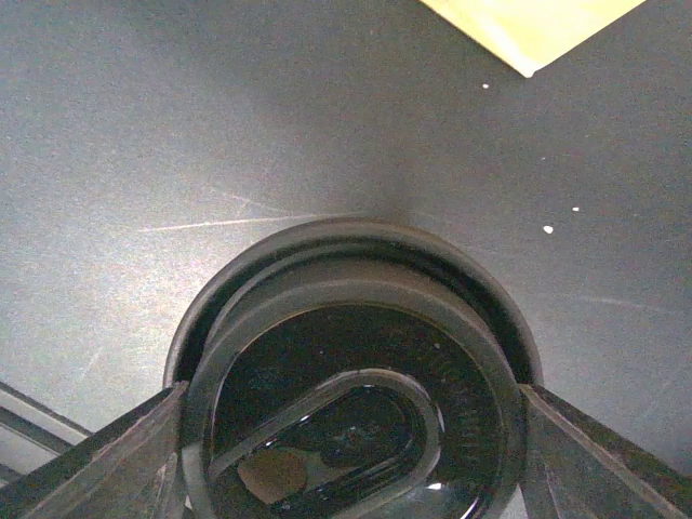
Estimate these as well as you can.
> Depth comparison between pixel column 68, row 65 and the black lid at pixel column 356, row 455: which is farther?
Pixel column 68, row 65
> Depth comparison between pixel column 35, row 138 and pixel column 24, row 479: which is farther?
Pixel column 35, row 138
> Depth comparison between pixel column 433, row 50 and pixel column 417, row 288: which is farther?
Pixel column 433, row 50
> What's the camera depth reading for pixel column 627, row 44 (centimetres)?
20.8 centimetres
> Depth estimate for pixel column 376, row 58, please. [centimetres]
20.7 centimetres
